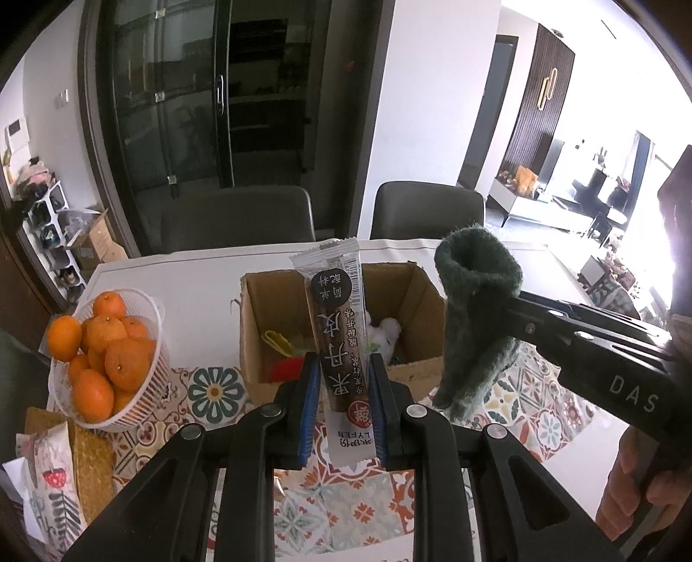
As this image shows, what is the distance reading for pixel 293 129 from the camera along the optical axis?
8.458ft

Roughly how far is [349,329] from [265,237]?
1.699ft

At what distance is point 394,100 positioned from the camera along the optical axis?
1.023 meters

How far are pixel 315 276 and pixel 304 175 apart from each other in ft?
5.242

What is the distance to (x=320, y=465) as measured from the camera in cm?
29.7

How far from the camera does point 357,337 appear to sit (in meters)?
0.114

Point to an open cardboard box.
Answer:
(255, 346)

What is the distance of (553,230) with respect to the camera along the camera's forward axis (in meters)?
2.445

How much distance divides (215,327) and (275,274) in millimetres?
194

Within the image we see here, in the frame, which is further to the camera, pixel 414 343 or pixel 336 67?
pixel 336 67

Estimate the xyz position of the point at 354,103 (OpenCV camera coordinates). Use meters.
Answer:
(0.061, -1.048, 1.194)

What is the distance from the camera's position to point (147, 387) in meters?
0.272

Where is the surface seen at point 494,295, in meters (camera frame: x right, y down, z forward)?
(0.073, 0.001, 0.112)

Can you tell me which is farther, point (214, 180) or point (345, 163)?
point (345, 163)

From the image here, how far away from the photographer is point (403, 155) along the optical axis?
1.276 meters

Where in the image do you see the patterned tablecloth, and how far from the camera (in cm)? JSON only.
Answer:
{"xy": [216, 391], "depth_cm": 34.7}

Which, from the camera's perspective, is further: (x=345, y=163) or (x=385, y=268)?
(x=345, y=163)

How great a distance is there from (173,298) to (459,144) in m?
1.552

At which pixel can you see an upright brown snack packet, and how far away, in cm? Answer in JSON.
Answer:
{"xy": [340, 346], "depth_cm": 11.3}

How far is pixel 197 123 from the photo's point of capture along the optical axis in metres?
0.995
